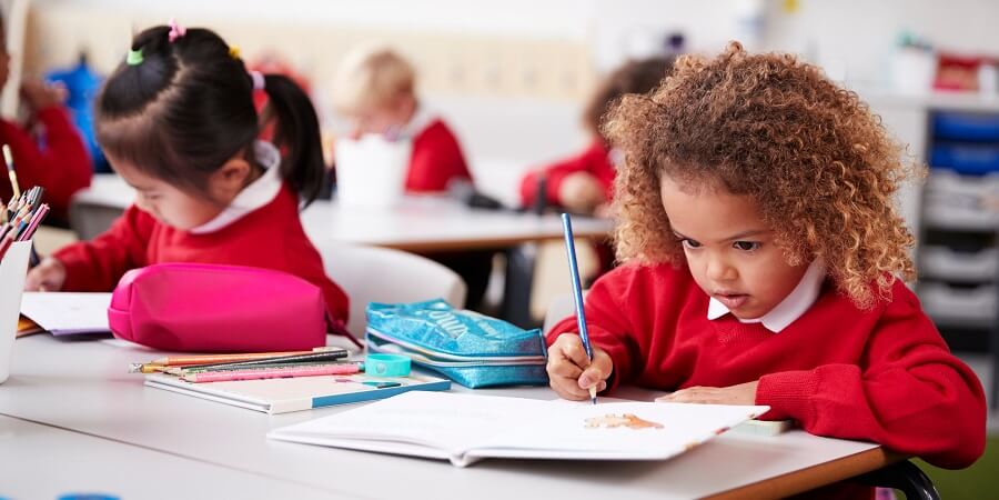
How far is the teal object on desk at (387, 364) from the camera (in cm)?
128.1
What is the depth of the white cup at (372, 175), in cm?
312.1
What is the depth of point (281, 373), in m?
1.242
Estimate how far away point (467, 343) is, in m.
1.291
